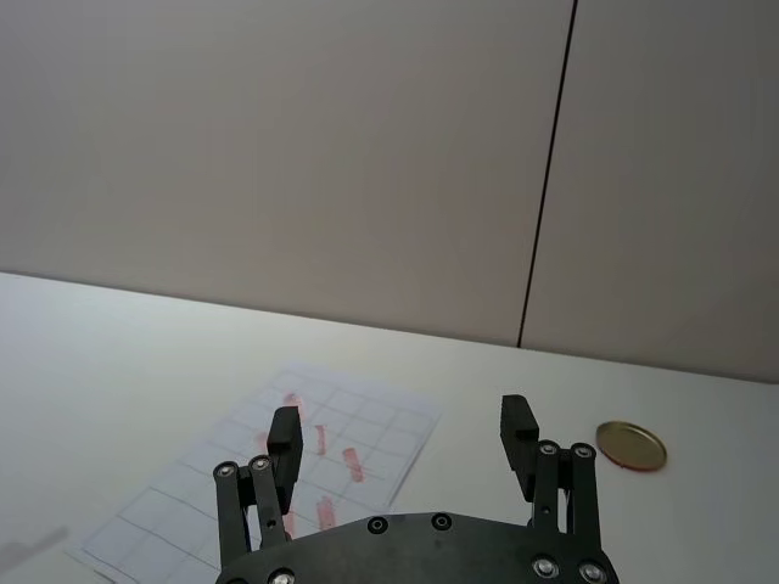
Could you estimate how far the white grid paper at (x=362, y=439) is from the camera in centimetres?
49 centimetres

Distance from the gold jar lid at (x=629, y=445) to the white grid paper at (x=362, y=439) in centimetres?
28 centimetres

